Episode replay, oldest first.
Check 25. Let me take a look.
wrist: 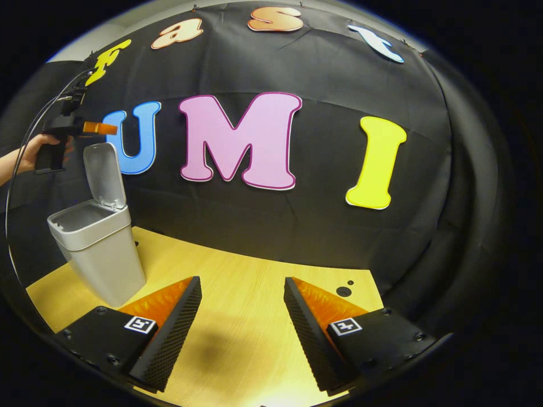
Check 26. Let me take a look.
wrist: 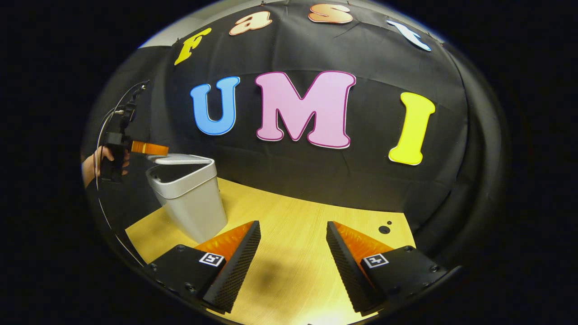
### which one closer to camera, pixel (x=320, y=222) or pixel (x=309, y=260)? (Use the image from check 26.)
pixel (x=309, y=260)

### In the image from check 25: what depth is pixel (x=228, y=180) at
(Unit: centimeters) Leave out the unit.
50.9

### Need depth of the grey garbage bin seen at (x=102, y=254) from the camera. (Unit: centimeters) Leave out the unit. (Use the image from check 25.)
25.3

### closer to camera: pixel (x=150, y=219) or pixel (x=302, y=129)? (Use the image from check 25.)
pixel (x=302, y=129)

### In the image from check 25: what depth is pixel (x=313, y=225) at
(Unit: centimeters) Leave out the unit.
54.4

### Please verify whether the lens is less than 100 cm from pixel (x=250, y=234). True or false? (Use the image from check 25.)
True

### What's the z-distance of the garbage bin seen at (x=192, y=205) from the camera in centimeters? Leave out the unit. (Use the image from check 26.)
32.7

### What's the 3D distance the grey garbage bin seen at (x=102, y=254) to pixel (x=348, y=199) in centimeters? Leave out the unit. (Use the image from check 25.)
65.1

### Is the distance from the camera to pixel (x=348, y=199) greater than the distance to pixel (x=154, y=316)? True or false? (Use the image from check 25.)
True

